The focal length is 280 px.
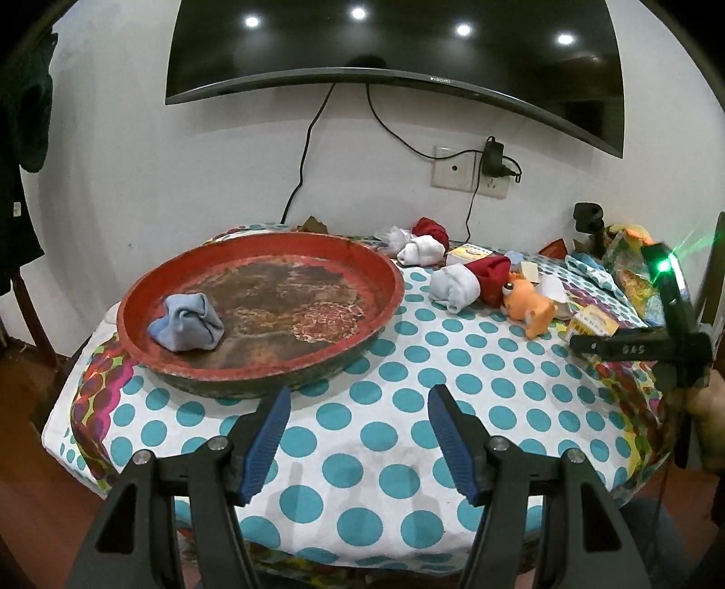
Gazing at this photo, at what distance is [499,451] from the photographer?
69mm

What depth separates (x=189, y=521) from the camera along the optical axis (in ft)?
0.352

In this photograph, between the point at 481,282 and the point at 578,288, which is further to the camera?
the point at 578,288

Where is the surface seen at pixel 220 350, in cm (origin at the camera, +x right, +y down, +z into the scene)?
(-12.6, 3.5, 23.3)

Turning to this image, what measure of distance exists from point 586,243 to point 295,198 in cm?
73.8

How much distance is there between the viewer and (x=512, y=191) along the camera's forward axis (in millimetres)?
493

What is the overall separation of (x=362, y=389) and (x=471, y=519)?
0.414 feet

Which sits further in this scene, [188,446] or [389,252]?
[389,252]

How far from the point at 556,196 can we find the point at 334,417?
0.664 meters

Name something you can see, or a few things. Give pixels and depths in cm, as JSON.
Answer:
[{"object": "red tray", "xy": [380, 277], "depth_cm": 34.1}, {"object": "blue sock", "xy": [186, 317], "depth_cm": 20.3}]

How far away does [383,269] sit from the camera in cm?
33.8

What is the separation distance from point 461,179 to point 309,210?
315 millimetres

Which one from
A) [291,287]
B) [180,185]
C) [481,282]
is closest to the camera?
[481,282]

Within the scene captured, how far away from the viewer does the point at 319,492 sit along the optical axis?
0.136 metres

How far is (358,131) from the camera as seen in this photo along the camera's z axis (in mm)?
442

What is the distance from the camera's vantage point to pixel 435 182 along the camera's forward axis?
491 millimetres

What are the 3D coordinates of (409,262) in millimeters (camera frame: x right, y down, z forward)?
(80, -78, 419)

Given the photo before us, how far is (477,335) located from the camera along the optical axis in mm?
278
